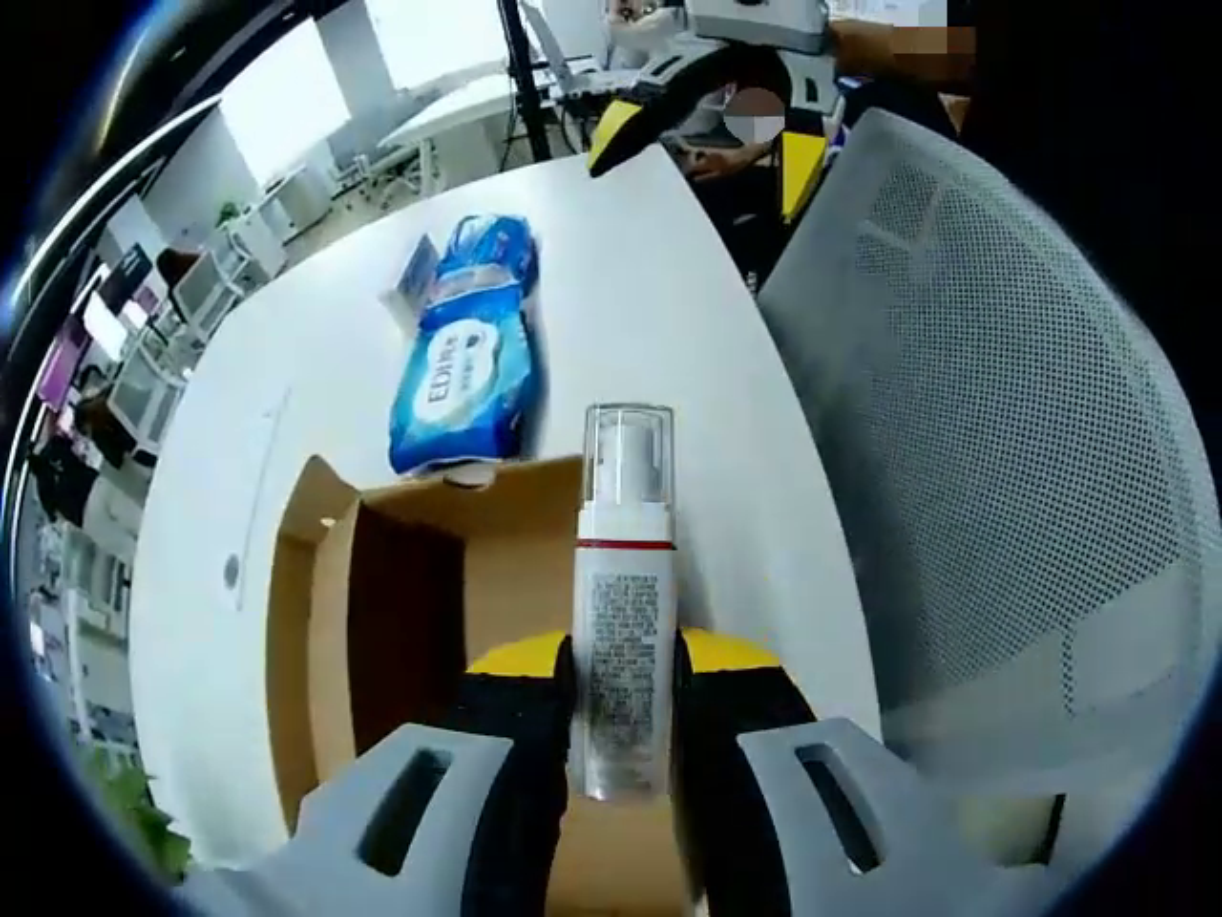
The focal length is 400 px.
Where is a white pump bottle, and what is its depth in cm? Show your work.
Position in the image: (625, 612)
Endpoints: (573, 602), (677, 603)
Apparent size = √((677 − 573)² + (603 − 602)²) = 104 px
Real size ≈ 2.7 cm
Distance from the camera = focal length × real size ÷ apparent size = 400 × 2.7 ÷ 104 = 10.4 cm
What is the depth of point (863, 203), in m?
0.218
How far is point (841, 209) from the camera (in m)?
0.237
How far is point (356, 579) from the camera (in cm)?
17.1
